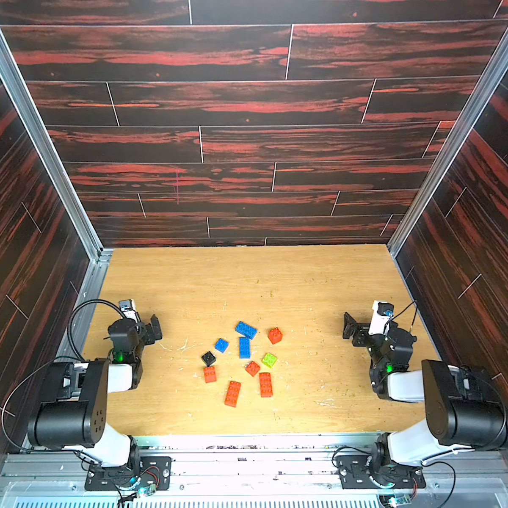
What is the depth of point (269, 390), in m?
0.866
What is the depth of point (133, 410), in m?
0.851
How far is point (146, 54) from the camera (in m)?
0.732
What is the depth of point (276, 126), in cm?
87.0
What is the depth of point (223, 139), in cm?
89.2
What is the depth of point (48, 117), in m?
0.861
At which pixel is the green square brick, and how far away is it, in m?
(269, 359), 0.926 m
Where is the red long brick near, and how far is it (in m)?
(230, 399), 0.853 m
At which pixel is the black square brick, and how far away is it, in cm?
(208, 357), 92.4 cm
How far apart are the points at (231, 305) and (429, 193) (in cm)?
75.5
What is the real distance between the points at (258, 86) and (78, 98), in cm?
47.3
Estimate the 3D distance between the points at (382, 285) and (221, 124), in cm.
78.1
